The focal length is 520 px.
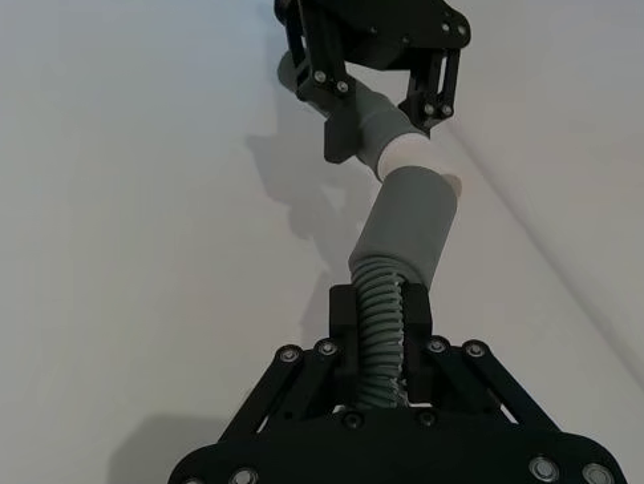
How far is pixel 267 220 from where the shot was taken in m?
0.339

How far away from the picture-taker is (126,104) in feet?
1.157

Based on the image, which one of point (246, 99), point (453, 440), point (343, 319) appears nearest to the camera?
point (453, 440)

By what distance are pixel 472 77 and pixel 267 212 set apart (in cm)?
42.7

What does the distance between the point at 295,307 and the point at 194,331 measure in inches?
2.38

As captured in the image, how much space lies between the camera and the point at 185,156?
13.56 inches

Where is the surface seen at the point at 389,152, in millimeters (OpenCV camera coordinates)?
(26, -34, 196)

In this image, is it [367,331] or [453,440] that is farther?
[367,331]

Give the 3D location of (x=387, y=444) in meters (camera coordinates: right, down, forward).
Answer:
(0.014, 0.045, 0.114)

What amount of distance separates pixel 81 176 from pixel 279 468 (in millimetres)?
242

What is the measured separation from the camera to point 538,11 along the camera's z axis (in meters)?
0.576

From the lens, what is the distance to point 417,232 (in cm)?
17.6

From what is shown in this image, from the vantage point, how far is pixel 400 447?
0.113 metres

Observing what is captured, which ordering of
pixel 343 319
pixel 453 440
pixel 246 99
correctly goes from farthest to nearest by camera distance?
1. pixel 246 99
2. pixel 343 319
3. pixel 453 440

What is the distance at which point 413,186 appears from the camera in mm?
183

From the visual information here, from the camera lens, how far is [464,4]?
26.06 inches

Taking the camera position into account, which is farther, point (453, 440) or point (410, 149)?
point (410, 149)

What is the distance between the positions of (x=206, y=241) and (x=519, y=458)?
0.228 metres

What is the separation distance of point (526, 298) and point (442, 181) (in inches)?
12.52

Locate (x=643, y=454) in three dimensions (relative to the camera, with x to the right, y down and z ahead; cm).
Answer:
(25.1, 16.6, 38.9)

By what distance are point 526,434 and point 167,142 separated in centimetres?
29.4

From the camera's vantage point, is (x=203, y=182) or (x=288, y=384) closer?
(x=288, y=384)

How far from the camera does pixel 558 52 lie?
0.556m
